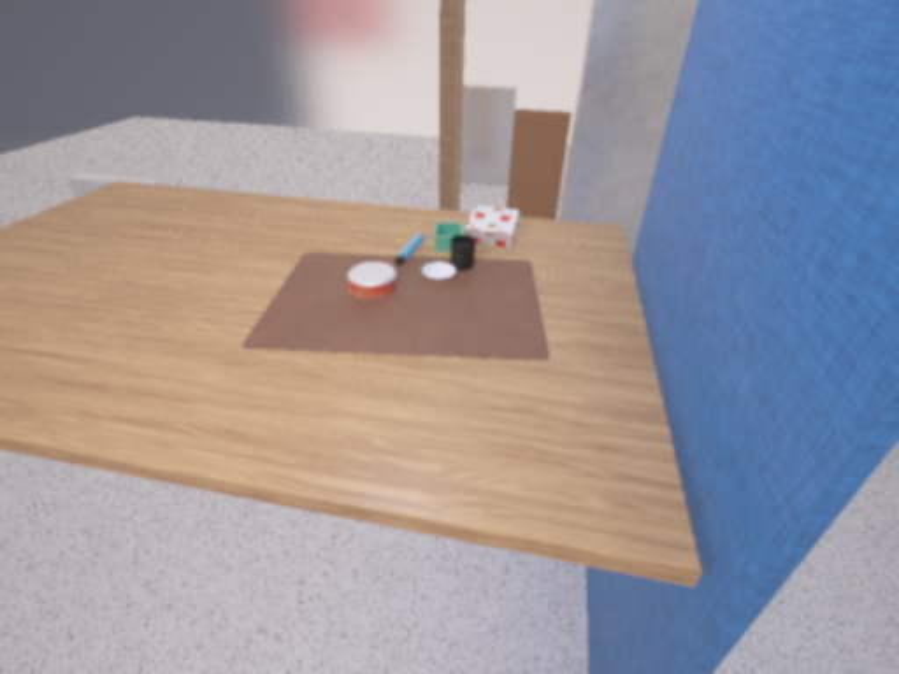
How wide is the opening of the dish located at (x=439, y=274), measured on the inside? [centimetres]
5.6
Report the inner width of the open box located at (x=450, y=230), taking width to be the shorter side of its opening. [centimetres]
5.1
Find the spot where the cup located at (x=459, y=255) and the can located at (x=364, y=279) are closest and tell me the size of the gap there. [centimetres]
12.3
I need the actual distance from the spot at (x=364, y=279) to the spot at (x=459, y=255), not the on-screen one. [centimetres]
19.5
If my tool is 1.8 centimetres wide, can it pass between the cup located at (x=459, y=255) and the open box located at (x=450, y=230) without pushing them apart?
yes
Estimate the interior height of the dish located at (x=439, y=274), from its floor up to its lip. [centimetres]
0.9
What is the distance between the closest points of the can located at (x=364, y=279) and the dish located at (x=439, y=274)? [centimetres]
5.6
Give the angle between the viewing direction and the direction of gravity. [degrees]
55
